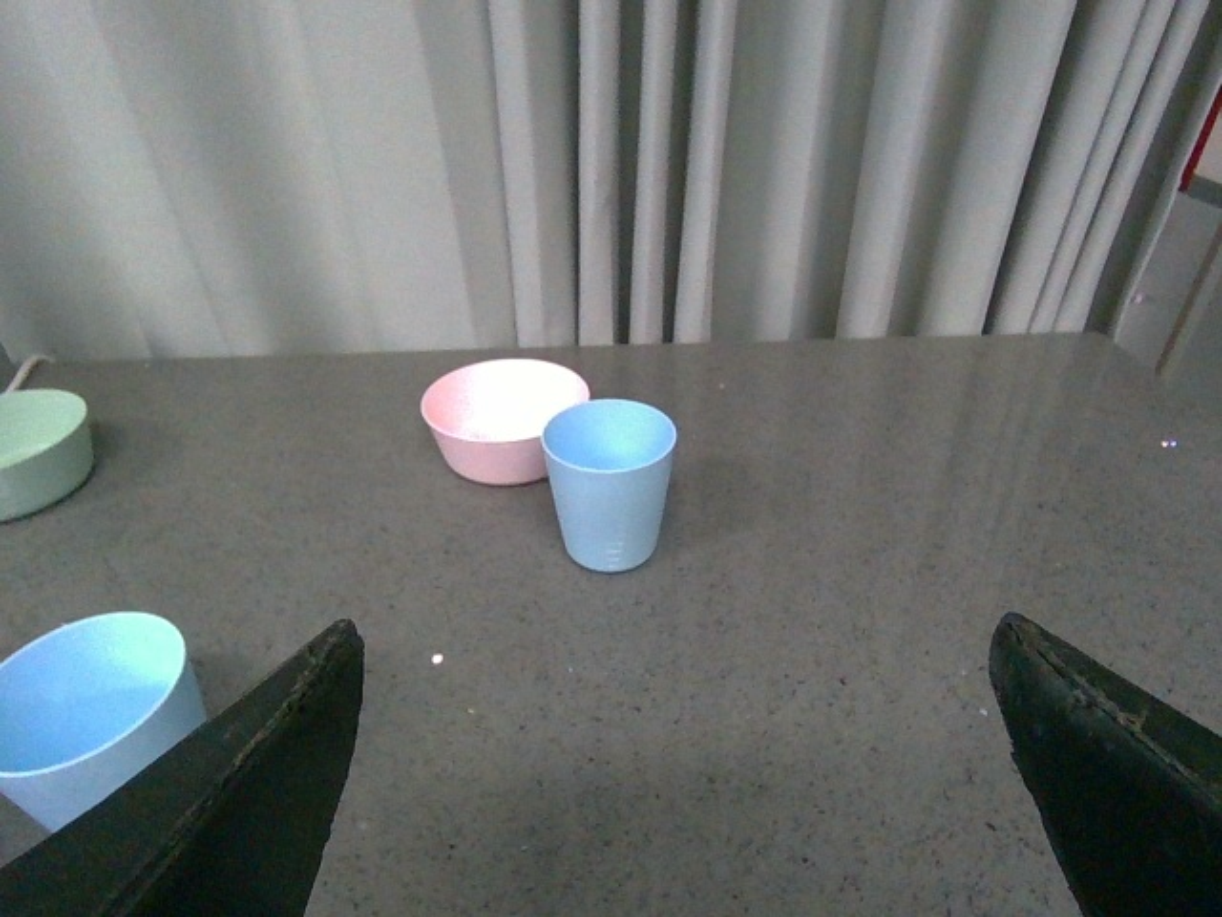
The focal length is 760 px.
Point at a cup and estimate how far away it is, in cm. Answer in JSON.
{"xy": [608, 447], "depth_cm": 46.9}
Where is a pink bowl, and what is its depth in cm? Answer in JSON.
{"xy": [489, 409], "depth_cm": 58.4}
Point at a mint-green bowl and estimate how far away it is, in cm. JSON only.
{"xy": [44, 421], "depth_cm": 55.2}
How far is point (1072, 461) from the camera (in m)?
0.541
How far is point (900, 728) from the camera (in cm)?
35.5
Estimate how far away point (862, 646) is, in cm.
39.7
